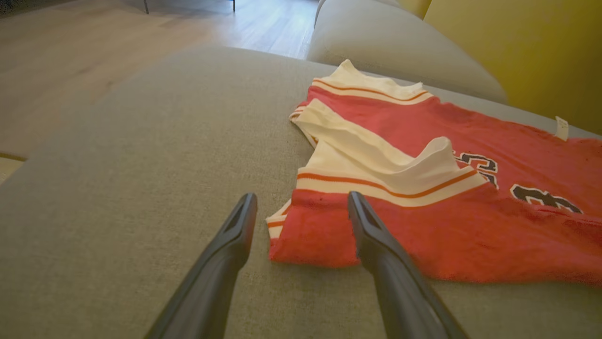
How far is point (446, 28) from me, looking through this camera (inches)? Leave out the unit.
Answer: 42.3
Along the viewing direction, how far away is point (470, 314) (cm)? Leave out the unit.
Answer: 14.3
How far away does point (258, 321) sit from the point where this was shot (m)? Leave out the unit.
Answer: 0.125
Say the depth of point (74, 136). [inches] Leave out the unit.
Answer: 7.8
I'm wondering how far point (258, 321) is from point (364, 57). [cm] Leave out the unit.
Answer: 61.8
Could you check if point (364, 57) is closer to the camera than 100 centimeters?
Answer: Yes
